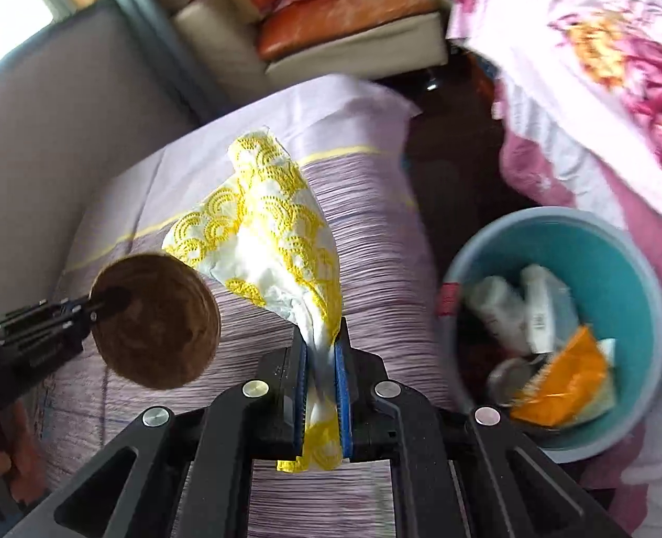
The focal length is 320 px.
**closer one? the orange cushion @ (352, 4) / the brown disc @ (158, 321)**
the brown disc

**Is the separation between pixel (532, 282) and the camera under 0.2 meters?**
no

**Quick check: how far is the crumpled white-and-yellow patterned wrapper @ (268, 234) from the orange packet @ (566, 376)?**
around 0.272 meters

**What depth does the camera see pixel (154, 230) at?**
around 0.379 meters

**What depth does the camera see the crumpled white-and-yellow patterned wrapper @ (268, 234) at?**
around 0.114 meters

